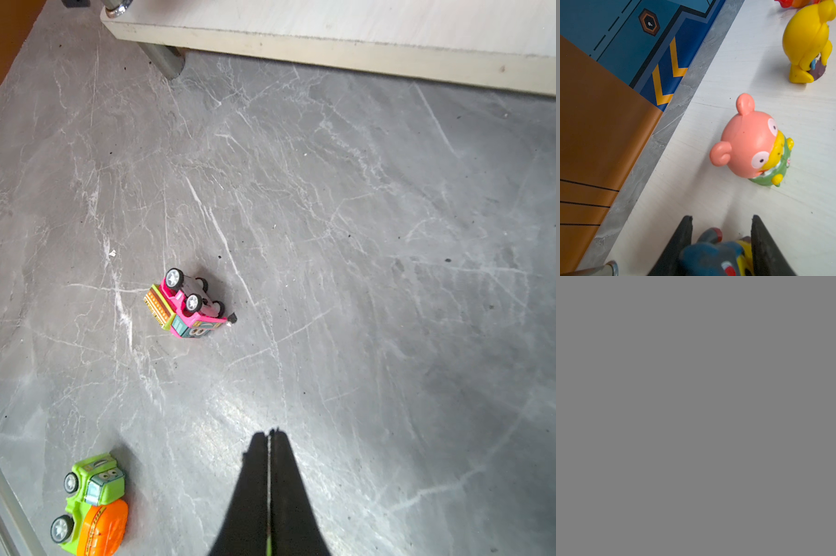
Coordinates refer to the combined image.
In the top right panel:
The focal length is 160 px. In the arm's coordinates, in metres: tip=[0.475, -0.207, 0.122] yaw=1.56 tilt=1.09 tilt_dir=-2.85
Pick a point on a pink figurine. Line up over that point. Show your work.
Pink figurine: at (747, 145)
Spot straight below the gripper: (745, 228)
Offset right in the picture ~ 0.028 m
Offset up in the picture ~ 0.035 m
Picture right, in the arm's axes = (cos(yaw), sin(yaw)) = (cos(1.56), sin(1.56)) = (0.011, 1.000)
Picture up, in the arm's axes = (-sin(yaw), cos(yaw)) = (-1.000, 0.011)
Move = offset right * picture right + offset up * picture up = 0.028 * (0.011, 1.000) + 0.035 * (-1.000, 0.011) = (-0.035, 0.028) m
New position = tip + move = (0.475, -0.207) + (-0.035, 0.028) = (0.440, -0.179) m
Distance to move = sqrt((-0.035)**2 + 0.028**2) = 0.045 m
Lined up before the move (within 0.02 m)? 0.045 >= 0.02, so no
